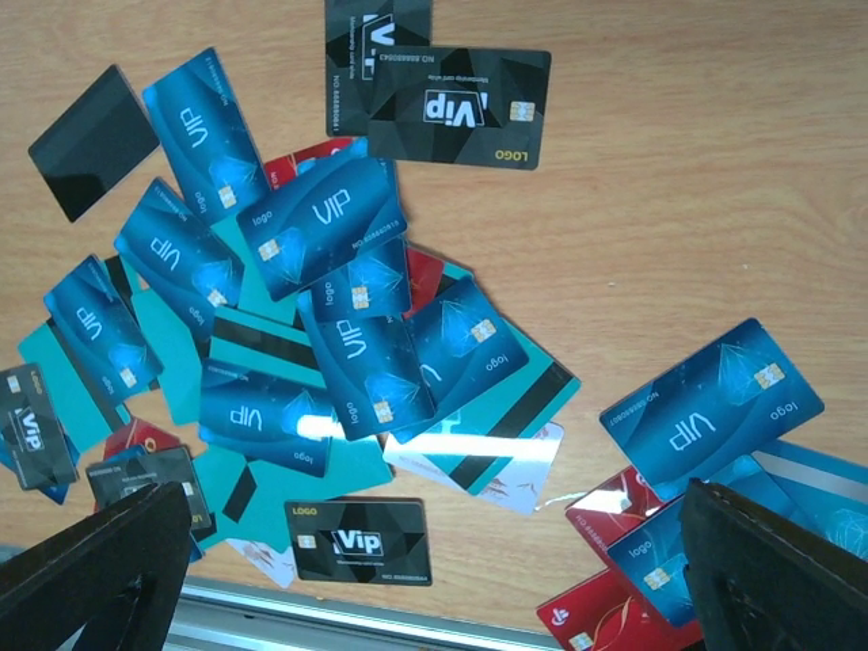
Question: If the gripper moved right, as seen from its wrist camera, would that carry it toward the blue chip card seen at column 734, row 396?
Answer: Yes

Question: After releasing the blue chip card seen at column 734, row 396, which way in the camera image should the wrist move to get to the black VIP card seen at column 350, row 541, right or left?
Answer: Left

Question: In a Cartesian frame with y pointing up over the image, would subtracting the y of the blue chip card seen at column 734, row 396 from the y of the black VIP card seen at column 350, row 541 give a negative or positive number?
Answer: Negative

